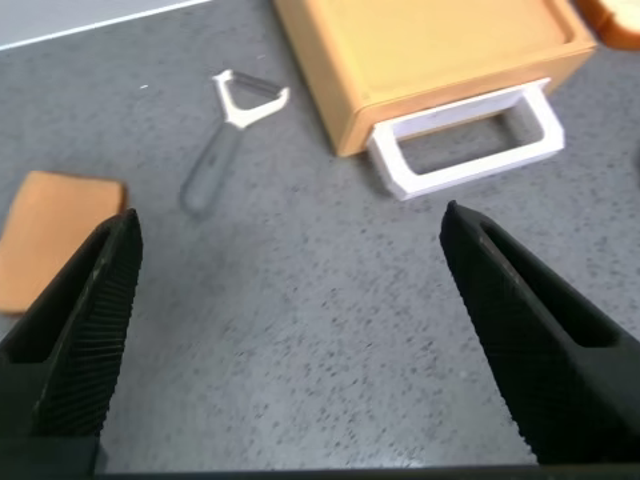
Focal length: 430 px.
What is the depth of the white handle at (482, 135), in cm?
34.9
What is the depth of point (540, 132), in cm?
34.0
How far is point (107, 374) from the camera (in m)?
0.10
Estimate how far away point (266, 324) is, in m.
0.33
